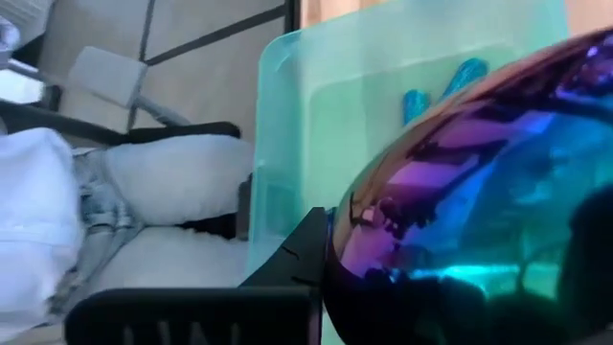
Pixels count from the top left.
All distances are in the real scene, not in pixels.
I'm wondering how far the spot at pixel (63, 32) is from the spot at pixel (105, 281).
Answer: 2469 mm.
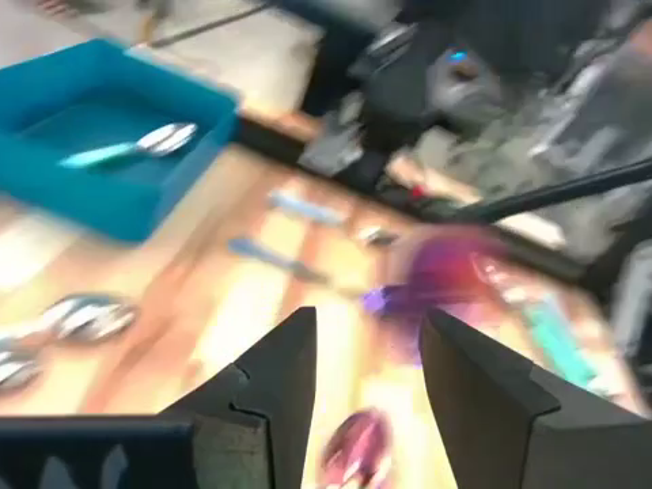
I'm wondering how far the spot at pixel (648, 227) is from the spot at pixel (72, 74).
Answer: 711 mm.
